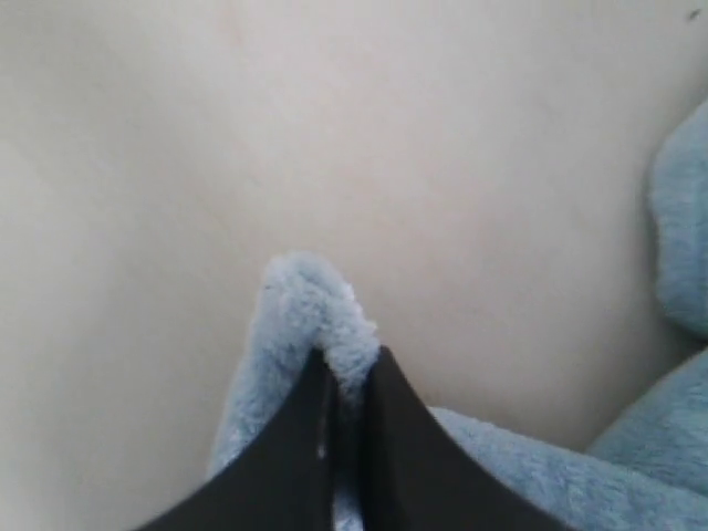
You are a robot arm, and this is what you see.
### Not the pixel distance, the real one: how far is the spot at (17,360) from the spot at (475,91)?
Roughly 14.3 centimetres in a straight line.

### Compared to the spot at (568,467), how much farther from the lens is the spot at (670,323)?
My estimate is 3.9 centimetres.

### Given 20 centimetres, is the spot at (190,363) nearer the camera than that?
yes

### Compute the depth of the spot at (17,360) in camera coordinates.
14.5 centimetres, roughly.

### Which one is less deep in the scene, the spot at (279,470) or the spot at (475,91)?
The spot at (279,470) is in front.

### Not the pixel distance, the real one: how far is the spot at (568,467) from the spot at (190,363)?
About 10.0 centimetres.

### Give me the depth of the spot at (351,212).
Roughly 15.2 centimetres.

